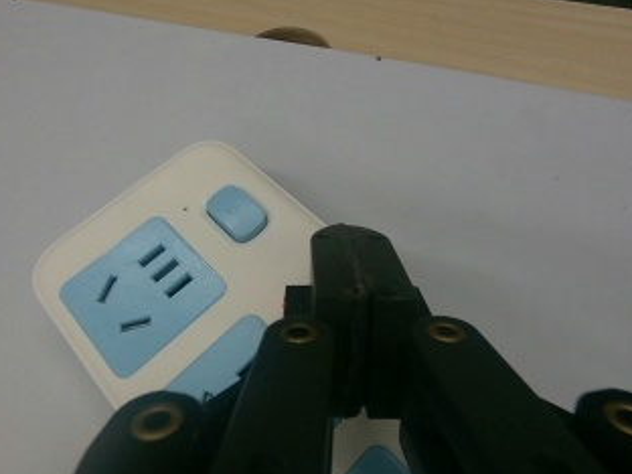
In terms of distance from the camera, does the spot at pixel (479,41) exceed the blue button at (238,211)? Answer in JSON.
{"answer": true}

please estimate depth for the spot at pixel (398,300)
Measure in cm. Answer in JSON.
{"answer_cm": 7.7}

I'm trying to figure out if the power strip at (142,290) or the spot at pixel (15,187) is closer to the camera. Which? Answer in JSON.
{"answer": "power strip at (142,290)"}

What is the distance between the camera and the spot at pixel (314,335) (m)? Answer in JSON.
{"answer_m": 0.072}

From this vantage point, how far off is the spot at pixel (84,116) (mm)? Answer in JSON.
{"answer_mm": 192}

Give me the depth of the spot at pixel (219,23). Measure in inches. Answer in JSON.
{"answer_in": 8.9}

